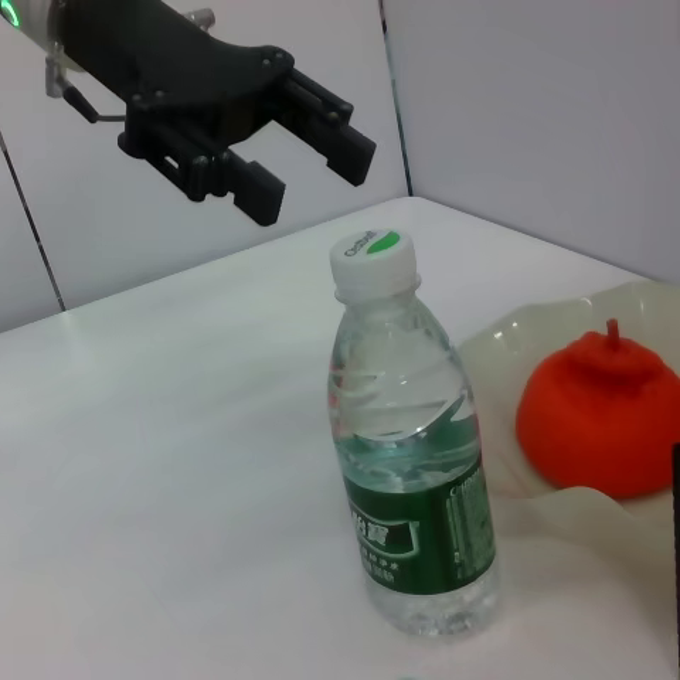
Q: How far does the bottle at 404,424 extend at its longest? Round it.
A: 18 centimeters
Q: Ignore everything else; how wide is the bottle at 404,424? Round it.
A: 6 centimeters
